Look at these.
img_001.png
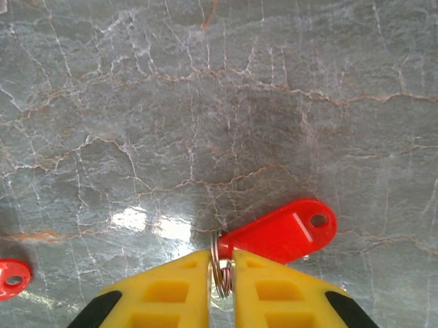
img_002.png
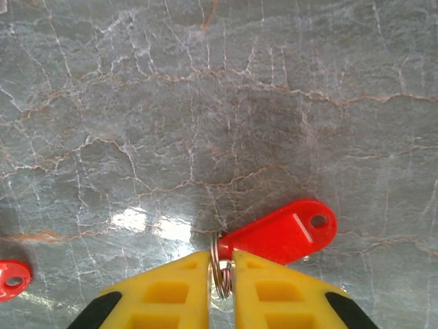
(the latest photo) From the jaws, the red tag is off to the left as seen in the photo.
